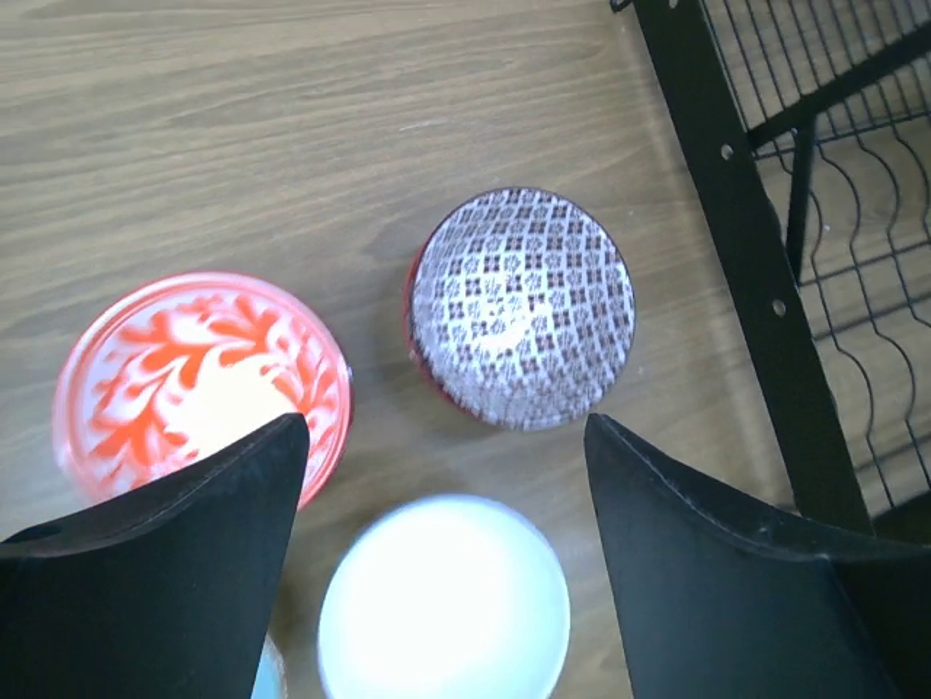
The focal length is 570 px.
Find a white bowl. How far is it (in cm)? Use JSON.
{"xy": [447, 600], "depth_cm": 28.3}
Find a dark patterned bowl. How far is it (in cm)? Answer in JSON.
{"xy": [518, 297], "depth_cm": 32.8}
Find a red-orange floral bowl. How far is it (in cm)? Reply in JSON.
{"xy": [205, 356], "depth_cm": 27.7}
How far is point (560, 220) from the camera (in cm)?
29.4
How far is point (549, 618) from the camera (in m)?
0.276
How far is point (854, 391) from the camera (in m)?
0.403
